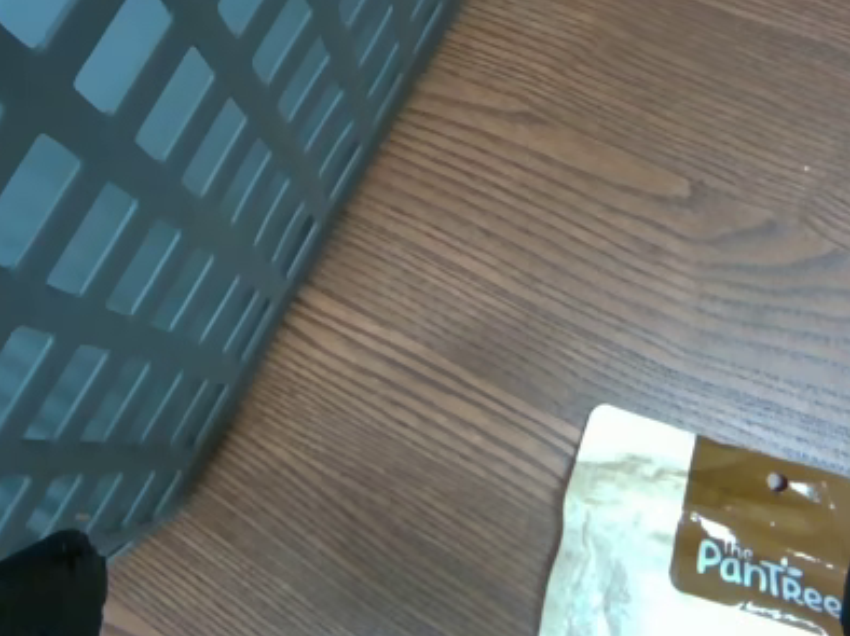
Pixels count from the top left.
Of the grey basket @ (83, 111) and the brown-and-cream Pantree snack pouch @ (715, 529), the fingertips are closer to the grey basket.
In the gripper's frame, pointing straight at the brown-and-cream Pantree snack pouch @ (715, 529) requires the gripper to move down.
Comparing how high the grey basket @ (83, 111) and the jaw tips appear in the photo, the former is higher.
